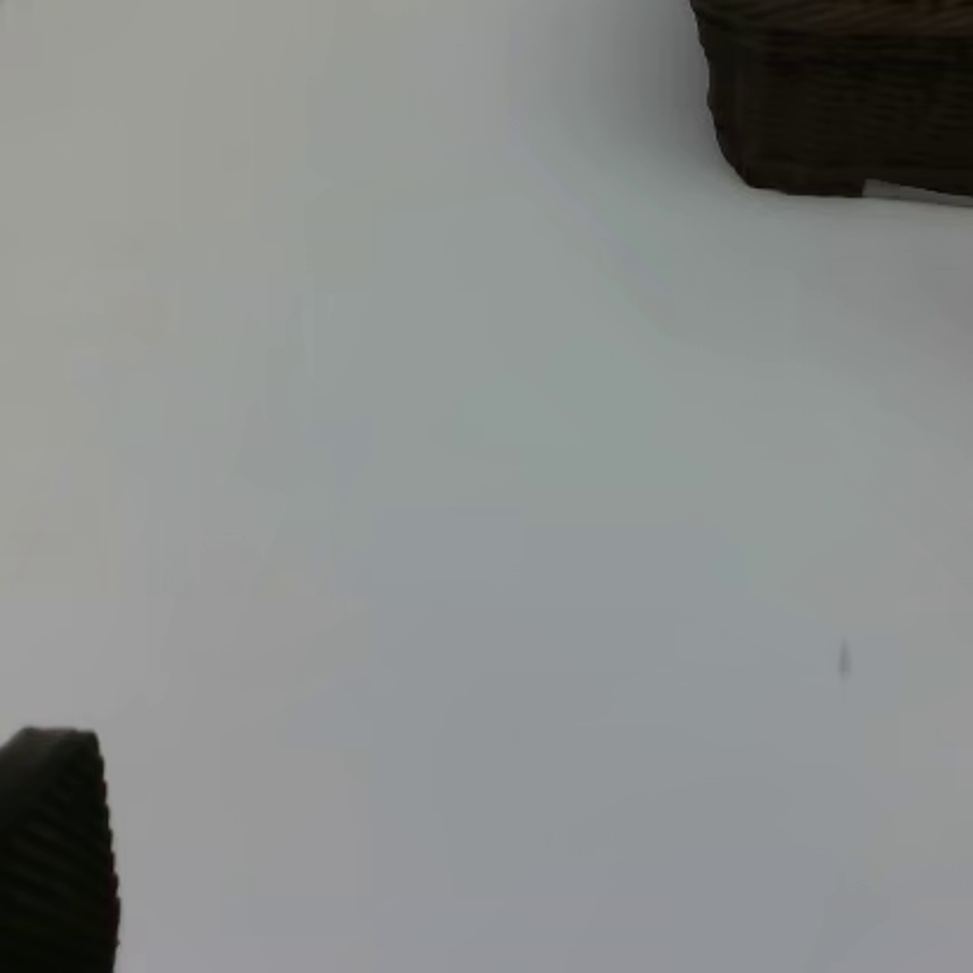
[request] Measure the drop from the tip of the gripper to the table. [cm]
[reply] Roughly 25.2 cm
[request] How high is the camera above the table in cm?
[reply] Roughly 36.7 cm
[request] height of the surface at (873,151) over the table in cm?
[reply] Roughly 2.7 cm
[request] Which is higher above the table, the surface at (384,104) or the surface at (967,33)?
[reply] The surface at (967,33)
